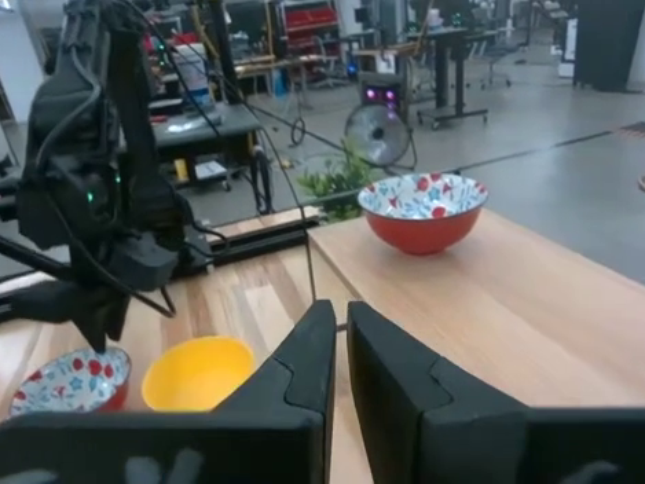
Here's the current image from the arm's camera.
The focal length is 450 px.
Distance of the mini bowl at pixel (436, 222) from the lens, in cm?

The mini bowl at pixel (436, 222) sits about 38.5 cm away.

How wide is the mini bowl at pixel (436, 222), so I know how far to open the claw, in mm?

Maybe 98 mm.

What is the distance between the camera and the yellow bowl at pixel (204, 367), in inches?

Depth: 19.9 in.

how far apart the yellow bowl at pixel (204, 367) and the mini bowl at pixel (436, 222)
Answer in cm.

About 30.1 cm.

